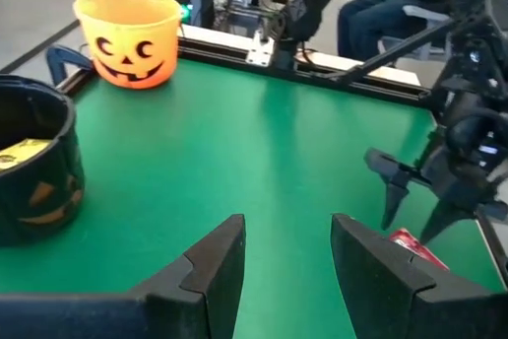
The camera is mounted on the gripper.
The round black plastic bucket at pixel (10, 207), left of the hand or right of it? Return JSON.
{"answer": "left"}
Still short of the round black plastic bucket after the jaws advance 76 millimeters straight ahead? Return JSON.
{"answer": true}
